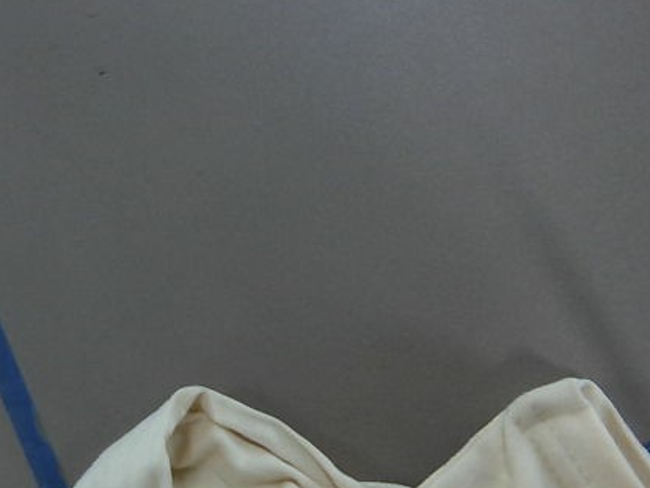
what is distance of the spot at (358, 306) to the camera
(A) 0.232 m
(B) 0.422 m
(C) 0.128 m
(D) 0.070 m
=> A
Work out how far the spot at (21, 465) is from the camera's viewpoint.
(A) 0.240 m
(B) 0.455 m
(C) 0.127 m
=> A
does the spot at (303, 137) exceed 0.1 m in distance from the camera
(A) No
(B) Yes
=> B
Work out whether the spot at (113, 50) or the spot at (622, 437) is the more distant one.
(A) the spot at (622, 437)
(B) the spot at (113, 50)
=> B
What depth does the camera see the spot at (11, 8) at?
(A) 0.255 m
(B) 1.040 m
(C) 0.515 m
=> A
